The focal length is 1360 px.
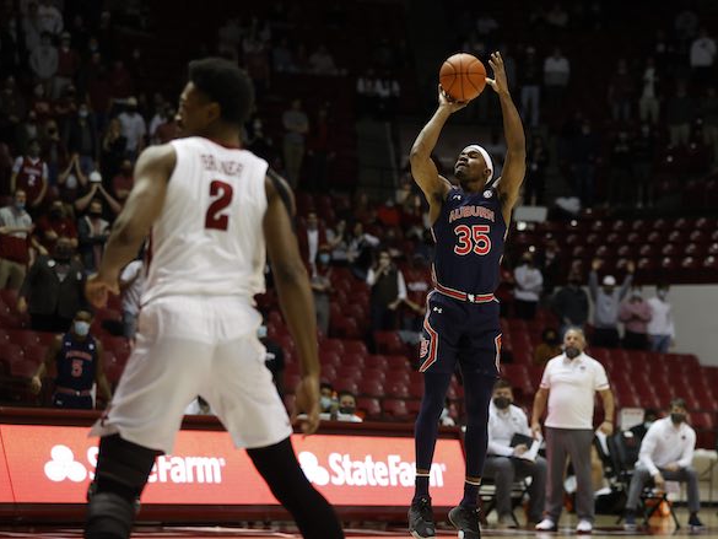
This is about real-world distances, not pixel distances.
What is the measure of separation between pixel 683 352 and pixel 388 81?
836cm

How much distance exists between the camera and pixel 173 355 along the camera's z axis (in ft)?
16.0

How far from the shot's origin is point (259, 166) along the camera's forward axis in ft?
17.1

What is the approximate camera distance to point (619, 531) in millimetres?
13950

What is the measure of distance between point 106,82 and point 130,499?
1792 centimetres

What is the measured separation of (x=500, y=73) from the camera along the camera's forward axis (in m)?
8.32

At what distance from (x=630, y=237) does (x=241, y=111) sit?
21484 millimetres

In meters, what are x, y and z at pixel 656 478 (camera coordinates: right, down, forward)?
(3.47, 2.43, 15.86)

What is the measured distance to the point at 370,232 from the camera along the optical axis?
72.4 ft

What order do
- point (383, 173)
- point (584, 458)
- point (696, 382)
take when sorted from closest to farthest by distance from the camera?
point (584, 458) < point (696, 382) < point (383, 173)

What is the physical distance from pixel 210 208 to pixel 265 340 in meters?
11.1

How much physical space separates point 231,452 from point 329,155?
1366 cm

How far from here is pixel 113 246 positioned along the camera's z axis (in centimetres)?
493

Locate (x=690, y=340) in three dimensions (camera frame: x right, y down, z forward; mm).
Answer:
(6104, 1311, 25039)

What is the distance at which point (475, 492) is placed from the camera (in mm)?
8296

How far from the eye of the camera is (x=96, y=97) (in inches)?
861

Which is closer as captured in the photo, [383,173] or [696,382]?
[696,382]

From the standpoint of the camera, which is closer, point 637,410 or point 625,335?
point 637,410

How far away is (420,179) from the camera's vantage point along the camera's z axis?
27.6 feet

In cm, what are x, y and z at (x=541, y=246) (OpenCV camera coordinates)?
(349, -45, 2596)

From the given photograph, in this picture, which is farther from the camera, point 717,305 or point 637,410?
point 717,305

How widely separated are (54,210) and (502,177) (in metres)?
9.82

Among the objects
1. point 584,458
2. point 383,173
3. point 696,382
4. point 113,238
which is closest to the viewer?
point 113,238
